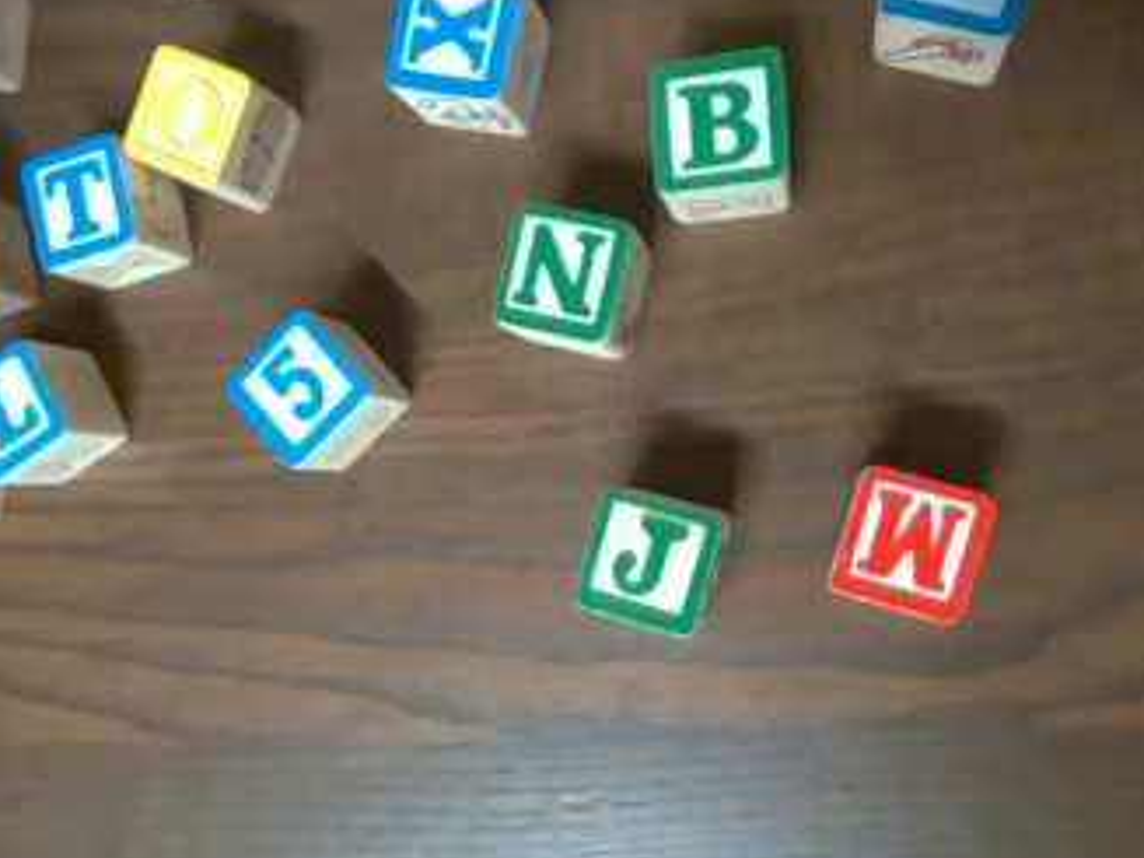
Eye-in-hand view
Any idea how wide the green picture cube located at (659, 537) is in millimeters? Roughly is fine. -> approx. 30 mm
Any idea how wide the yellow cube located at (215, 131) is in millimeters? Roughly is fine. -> approx. 40 mm
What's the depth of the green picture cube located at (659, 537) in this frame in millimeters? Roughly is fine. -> approx. 269 mm
